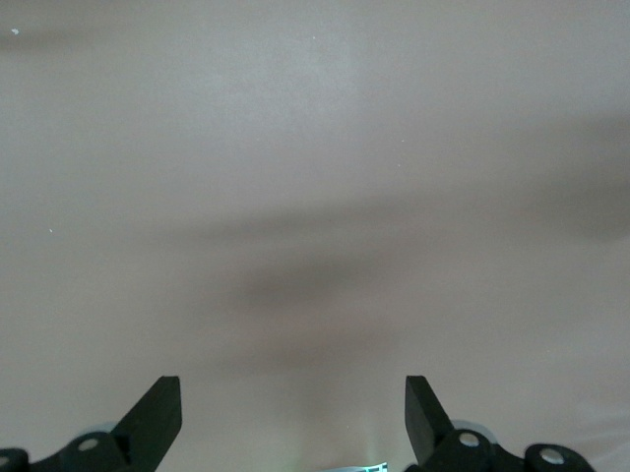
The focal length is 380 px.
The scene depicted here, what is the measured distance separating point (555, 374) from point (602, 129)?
1.343 feet

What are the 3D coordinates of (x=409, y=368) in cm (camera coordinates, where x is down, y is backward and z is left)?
(21.3, -63.2, -15.3)

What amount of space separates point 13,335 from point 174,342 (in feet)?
0.77

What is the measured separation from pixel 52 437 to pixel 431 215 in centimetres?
70.7

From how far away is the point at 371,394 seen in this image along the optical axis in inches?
25.33

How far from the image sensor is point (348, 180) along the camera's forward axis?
528 mm

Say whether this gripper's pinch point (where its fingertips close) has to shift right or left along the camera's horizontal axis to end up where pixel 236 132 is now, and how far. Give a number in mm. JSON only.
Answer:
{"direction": "left", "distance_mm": 96}

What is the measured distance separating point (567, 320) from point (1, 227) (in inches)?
33.94

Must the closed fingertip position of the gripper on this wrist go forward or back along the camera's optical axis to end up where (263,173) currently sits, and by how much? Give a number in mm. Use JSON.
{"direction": "forward", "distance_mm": 353}

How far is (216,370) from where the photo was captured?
23.93 inches

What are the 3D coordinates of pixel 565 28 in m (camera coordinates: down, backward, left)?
(-0.272, -0.484, -0.317)

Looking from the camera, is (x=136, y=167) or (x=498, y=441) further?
(x=498, y=441)

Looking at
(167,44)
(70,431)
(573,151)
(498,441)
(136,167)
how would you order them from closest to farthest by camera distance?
(167,44) < (136,167) < (573,151) < (70,431) < (498,441)

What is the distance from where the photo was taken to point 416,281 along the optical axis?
58.3 cm

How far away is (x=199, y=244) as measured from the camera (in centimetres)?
54.2

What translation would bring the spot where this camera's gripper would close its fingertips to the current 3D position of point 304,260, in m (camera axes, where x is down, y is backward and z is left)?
(-0.033, -0.396, 0.009)

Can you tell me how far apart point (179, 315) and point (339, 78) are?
1.335 feet

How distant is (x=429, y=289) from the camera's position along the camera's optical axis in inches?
23.18

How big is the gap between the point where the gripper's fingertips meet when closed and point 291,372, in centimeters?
48.0

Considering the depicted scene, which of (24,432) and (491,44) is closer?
(491,44)

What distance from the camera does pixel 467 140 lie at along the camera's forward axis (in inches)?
20.51

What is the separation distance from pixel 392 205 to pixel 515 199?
0.597ft

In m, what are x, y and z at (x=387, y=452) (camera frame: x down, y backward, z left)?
(0.386, -0.688, -0.126)

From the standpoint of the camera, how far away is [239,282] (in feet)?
1.85

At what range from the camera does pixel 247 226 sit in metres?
0.54

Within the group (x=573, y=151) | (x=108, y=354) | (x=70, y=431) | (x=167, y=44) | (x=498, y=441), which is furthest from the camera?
(x=498, y=441)

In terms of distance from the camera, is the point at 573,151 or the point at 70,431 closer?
the point at 573,151
